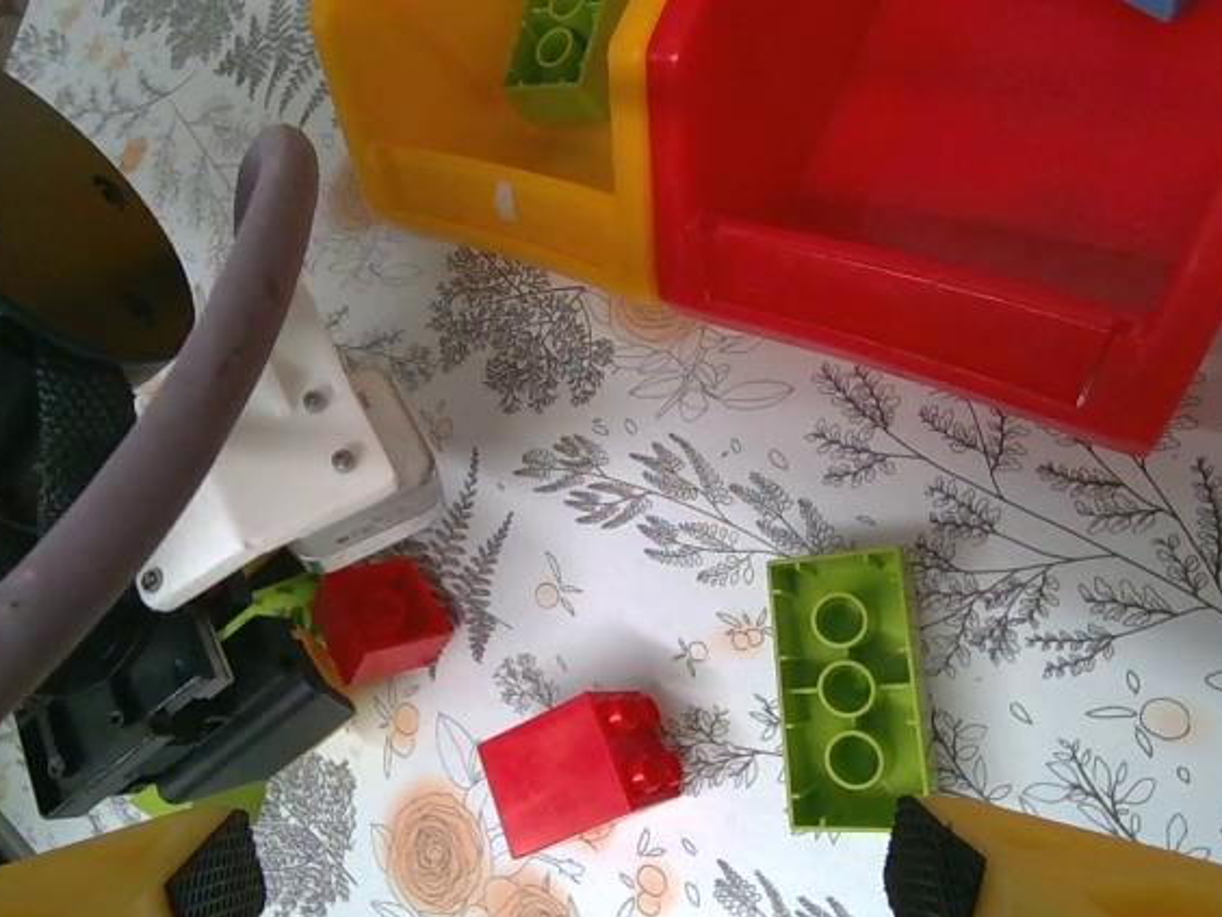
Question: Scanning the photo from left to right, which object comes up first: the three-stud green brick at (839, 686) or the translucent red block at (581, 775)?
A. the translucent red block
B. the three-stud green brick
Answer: A.

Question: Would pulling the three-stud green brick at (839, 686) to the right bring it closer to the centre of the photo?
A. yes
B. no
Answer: B.

